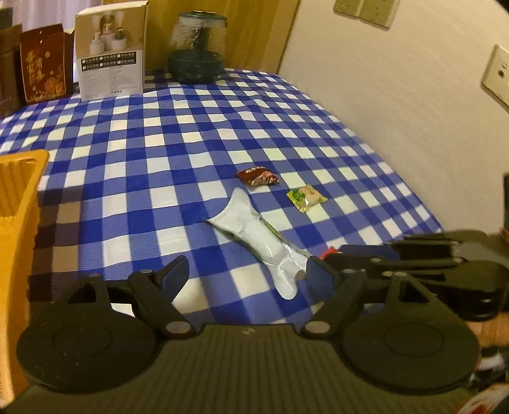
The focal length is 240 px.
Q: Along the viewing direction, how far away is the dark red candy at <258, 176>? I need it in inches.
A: roughly 10.9 in
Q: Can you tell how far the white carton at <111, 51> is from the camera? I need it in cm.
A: roughly 31.3 cm
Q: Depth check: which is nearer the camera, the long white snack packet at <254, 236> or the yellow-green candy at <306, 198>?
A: the long white snack packet
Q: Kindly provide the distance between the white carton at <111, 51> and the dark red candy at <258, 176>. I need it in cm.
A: roughly 35.4 cm
